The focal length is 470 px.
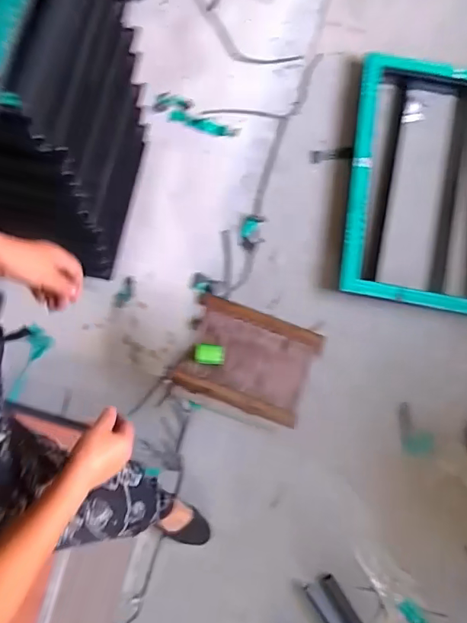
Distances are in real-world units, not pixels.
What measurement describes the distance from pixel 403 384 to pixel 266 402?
1.803 feet

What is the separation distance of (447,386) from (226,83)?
127.7 cm

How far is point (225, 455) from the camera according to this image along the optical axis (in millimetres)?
1421

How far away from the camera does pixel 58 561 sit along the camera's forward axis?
121.2 cm

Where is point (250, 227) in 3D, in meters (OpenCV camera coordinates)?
(0.051, -0.268, 1.514)

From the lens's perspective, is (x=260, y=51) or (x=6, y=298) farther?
(x=260, y=51)

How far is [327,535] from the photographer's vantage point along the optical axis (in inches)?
51.73

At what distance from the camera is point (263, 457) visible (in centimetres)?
140.5

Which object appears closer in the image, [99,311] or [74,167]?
[74,167]

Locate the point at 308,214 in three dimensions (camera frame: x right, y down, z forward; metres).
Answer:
(0.237, -0.312, 1.533)

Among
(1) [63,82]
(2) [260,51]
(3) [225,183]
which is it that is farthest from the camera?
(2) [260,51]

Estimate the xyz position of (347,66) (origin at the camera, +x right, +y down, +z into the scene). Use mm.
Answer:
(403, -869, 1706)

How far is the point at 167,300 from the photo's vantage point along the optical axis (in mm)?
1423

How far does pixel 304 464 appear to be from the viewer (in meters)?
1.386

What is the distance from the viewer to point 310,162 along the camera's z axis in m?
1.611

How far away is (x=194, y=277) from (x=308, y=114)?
2.357ft

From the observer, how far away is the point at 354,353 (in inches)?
57.79

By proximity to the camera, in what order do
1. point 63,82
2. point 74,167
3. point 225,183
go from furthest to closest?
point 225,183
point 63,82
point 74,167

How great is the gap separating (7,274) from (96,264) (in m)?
0.753

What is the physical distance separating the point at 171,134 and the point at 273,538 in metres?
1.284

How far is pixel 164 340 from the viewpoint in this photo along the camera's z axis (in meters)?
1.390

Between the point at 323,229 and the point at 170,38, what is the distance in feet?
3.029

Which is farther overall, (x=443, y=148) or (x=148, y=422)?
(x=443, y=148)
